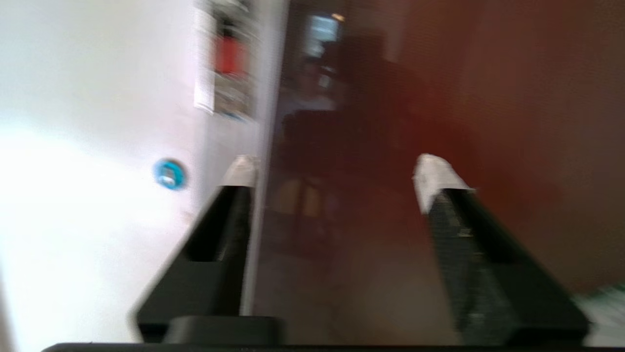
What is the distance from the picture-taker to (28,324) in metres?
0.686

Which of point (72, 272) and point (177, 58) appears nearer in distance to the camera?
point (177, 58)

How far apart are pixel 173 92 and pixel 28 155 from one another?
313 mm

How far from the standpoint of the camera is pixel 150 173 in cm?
50.0

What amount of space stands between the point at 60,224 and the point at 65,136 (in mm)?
175

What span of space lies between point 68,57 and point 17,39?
8.3cm

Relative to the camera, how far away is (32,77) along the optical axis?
48.7 centimetres

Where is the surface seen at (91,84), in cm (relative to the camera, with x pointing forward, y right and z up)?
(47.2, -33.4, 13.7)

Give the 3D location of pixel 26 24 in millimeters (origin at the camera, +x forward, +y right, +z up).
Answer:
(461, -419, 221)

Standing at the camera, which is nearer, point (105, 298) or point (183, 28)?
point (183, 28)

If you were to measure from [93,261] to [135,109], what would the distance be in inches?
12.52

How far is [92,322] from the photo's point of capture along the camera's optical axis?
64.0cm

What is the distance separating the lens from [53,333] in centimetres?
67.9

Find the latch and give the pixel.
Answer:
(229, 53)

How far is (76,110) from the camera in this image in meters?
0.491

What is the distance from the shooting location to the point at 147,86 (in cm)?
45.5

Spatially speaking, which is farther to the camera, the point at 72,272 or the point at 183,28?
the point at 72,272

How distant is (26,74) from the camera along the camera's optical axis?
488 millimetres
